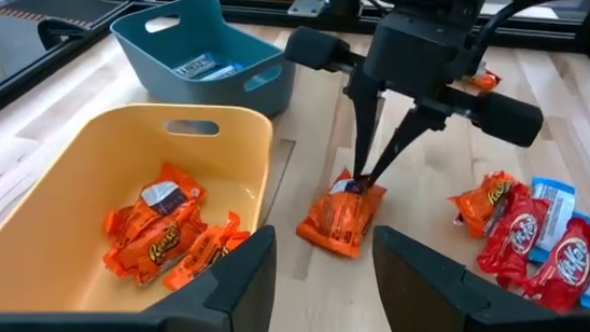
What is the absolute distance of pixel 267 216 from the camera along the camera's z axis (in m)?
0.298

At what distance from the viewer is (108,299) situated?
240mm

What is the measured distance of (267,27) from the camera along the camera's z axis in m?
0.581

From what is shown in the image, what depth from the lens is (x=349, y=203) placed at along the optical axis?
0.281m

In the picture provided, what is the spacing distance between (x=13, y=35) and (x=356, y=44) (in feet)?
10.593

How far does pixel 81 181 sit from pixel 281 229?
0.505 ft

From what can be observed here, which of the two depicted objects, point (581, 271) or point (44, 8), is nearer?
point (581, 271)

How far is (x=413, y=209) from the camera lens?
0.301m

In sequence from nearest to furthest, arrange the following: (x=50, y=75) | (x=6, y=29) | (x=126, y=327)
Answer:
(x=126, y=327) < (x=50, y=75) < (x=6, y=29)

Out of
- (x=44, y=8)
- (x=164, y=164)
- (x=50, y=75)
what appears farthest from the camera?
(x=44, y=8)

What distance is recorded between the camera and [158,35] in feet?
1.464

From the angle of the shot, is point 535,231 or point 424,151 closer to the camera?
point 535,231

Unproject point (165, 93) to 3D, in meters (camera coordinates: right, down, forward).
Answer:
(-0.140, -0.078, 0.378)

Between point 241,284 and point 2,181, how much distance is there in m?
0.376

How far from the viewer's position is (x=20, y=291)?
0.651 ft

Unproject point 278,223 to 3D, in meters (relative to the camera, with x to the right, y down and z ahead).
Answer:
(-0.014, 0.048, 0.292)

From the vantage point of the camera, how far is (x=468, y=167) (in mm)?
339

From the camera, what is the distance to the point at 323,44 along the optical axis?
0.262 meters

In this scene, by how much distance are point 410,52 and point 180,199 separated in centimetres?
20.7

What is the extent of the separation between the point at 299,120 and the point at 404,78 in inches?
7.82

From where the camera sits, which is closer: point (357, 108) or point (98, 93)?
point (357, 108)

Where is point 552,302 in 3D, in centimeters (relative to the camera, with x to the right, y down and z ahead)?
(17.2, 9.1, 22.7)

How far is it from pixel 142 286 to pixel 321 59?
211mm
